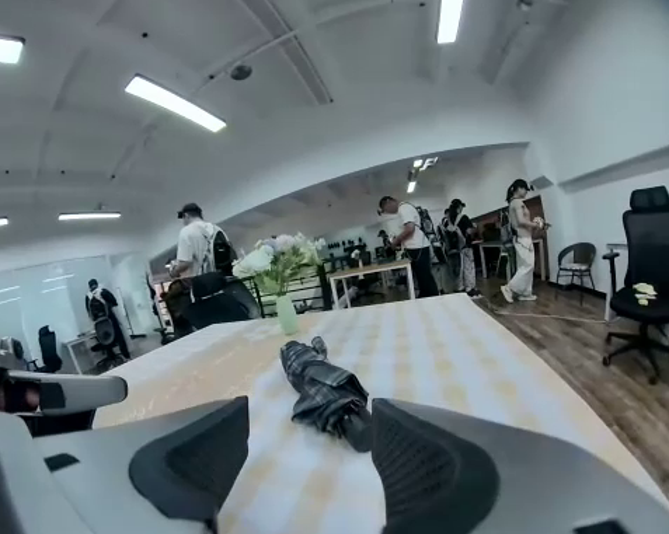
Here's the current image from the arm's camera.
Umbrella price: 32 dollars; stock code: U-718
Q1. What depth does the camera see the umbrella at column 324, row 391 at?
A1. 22 cm.

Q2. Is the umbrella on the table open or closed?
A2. Closed and folded up

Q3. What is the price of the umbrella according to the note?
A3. The umbrella costs 32 dollars.

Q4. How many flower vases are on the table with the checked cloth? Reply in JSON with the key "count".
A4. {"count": 1}

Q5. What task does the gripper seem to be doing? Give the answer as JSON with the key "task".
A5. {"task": "picking up the umbrella from the table"}

